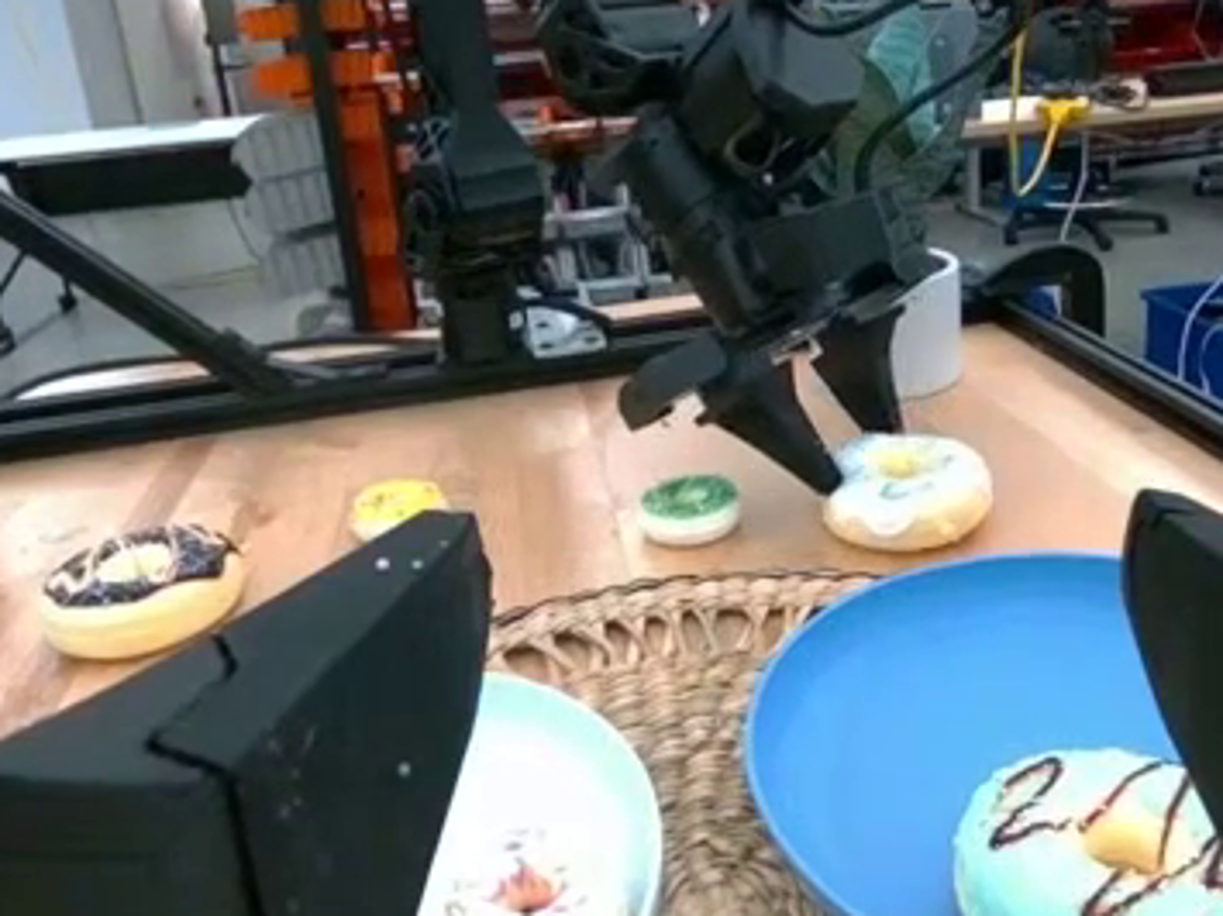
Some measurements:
Query: How about the yellow donut at pixel x=911, y=501, does it exceed 30mm across? (Y/N)
Result: Y
Query: Depth reading at the yellow donut at pixel x=911, y=501? (in millimetres) Tell me briefly.
Result: The yellow donut at pixel x=911, y=501 sits 491mm from the camera.
